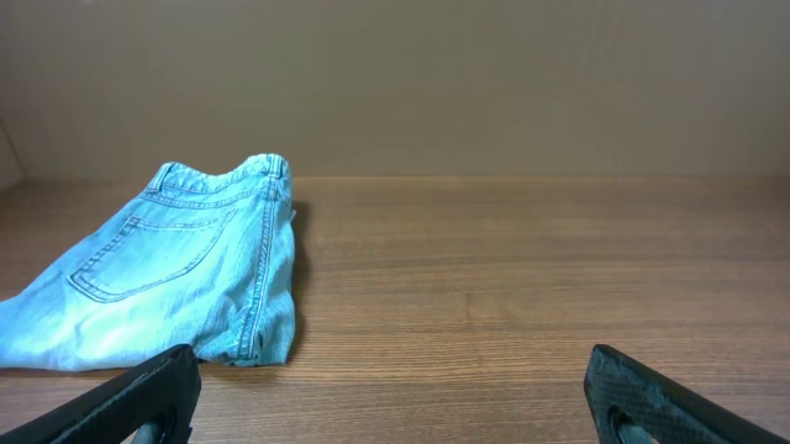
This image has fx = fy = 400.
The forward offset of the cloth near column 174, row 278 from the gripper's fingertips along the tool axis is 8.5 inches.
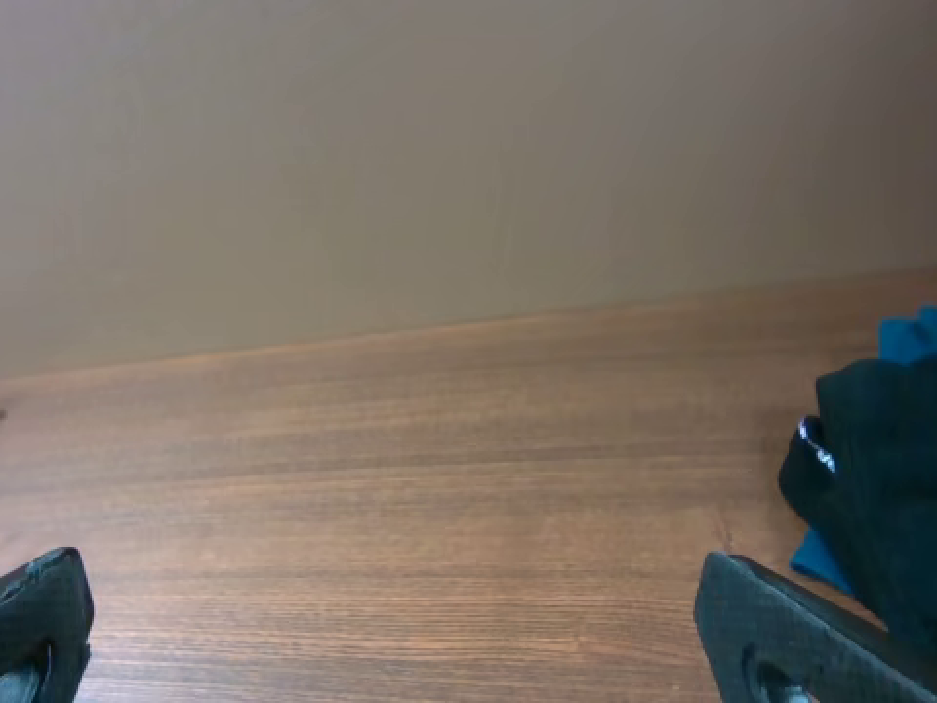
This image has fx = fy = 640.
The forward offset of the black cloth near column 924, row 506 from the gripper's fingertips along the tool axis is 6.1 inches.
